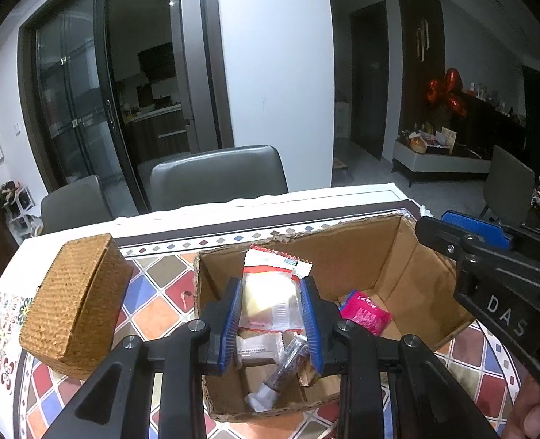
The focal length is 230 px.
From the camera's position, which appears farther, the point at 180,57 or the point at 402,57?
the point at 402,57

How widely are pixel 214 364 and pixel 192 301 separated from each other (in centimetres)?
29.8

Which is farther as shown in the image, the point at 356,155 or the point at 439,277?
the point at 356,155

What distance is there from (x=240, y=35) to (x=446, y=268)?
1.24 meters

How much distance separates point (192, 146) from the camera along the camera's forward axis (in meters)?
1.41

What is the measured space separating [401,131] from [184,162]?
2311mm

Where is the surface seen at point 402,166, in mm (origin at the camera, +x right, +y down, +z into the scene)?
(1455, -591, 2118)

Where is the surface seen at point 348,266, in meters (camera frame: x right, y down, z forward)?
(0.094, 0.056, 0.256)

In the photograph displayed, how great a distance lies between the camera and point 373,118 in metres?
2.49

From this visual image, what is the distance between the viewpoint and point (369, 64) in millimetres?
2204

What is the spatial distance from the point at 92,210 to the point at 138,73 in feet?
10.28

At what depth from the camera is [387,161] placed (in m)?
2.35

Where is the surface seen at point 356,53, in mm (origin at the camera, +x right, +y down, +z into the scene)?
(1221, -2381, 2386)

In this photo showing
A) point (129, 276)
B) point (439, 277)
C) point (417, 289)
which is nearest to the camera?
point (439, 277)

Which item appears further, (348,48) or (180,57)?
(348,48)

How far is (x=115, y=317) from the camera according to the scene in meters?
0.29

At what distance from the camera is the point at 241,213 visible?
1.682 feet

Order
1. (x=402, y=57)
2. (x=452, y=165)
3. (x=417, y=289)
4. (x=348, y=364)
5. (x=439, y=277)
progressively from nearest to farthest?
(x=348, y=364) → (x=439, y=277) → (x=417, y=289) → (x=402, y=57) → (x=452, y=165)

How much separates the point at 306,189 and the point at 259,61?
84.5 centimetres

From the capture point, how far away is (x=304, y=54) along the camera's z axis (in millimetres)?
946

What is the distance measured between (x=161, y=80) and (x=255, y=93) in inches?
103.51

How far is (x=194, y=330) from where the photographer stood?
7.0 cm

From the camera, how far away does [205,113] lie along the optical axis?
119.6 cm
